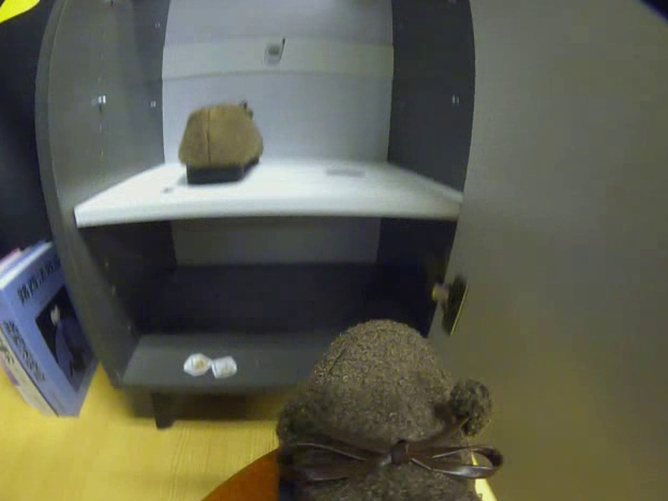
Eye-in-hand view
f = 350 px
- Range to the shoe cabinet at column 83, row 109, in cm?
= 22.9
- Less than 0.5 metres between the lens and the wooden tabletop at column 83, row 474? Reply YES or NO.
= YES
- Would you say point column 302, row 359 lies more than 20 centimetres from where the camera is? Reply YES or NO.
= YES
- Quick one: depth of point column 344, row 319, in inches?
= 16.5
